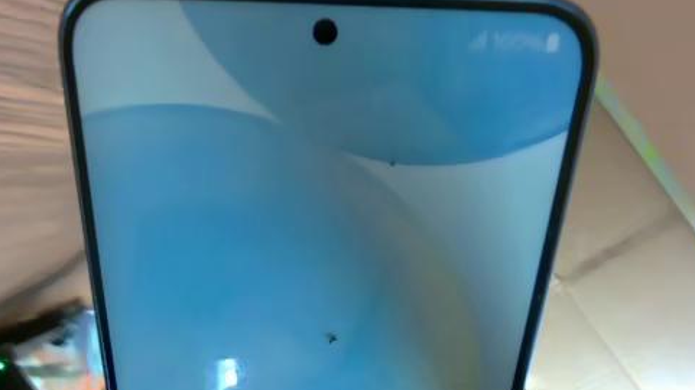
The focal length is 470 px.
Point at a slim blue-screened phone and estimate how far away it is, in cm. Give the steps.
Location: (318, 285)
Opposite edges: (88, 255), (552, 255)
Size in pixels = 552 − 88 = 464 px
Real size ≈ 7.6 cm
Distance from the camera = focal length × real size / size in pixels = 470 × 7.6 / 464 = 7.7 cm
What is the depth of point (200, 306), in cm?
8.1
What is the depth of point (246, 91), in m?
0.069
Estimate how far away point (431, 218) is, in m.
0.074
